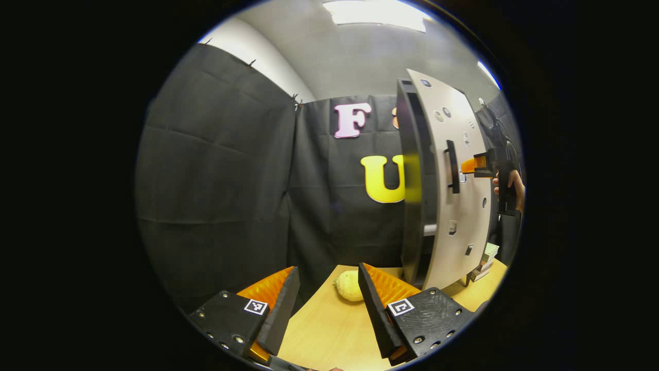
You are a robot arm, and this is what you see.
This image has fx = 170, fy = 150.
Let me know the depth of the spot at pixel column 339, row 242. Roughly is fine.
It's roughly 1.06 m from the lens.

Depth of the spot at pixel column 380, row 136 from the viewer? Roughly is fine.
Its depth is about 1.06 m.

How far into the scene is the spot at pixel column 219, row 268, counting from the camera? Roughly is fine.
It's roughly 0.66 m from the lens.

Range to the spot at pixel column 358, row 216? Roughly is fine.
It's 1.04 m away.

